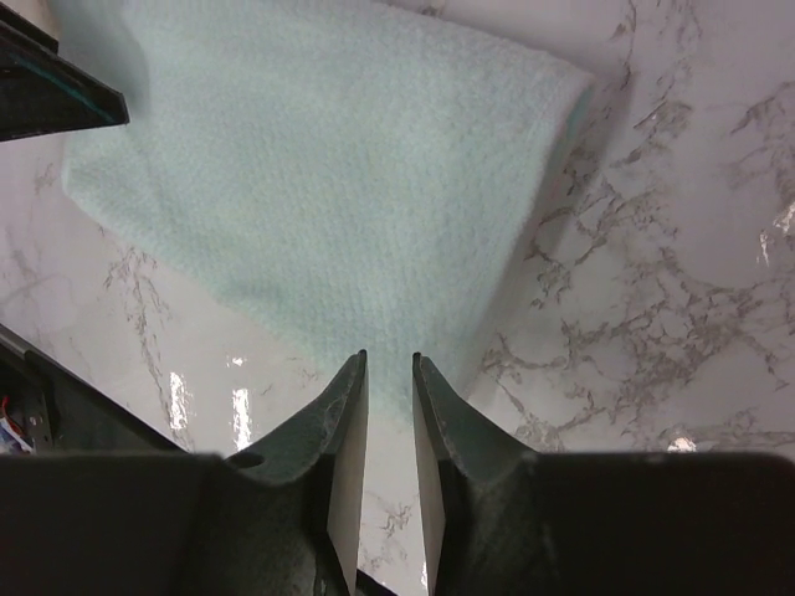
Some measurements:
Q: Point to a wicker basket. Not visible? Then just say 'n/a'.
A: n/a
